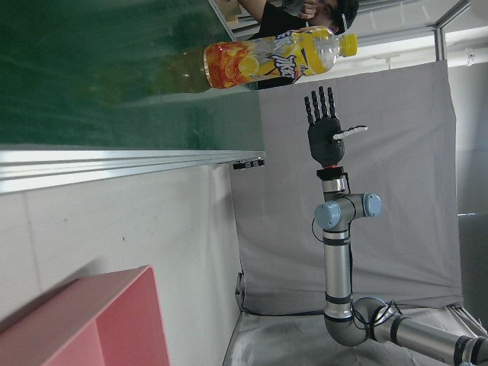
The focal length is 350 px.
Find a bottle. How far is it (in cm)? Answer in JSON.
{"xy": [306, 51], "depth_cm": 49.3}
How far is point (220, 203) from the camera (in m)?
1.354
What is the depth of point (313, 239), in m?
1.529
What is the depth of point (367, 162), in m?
1.463
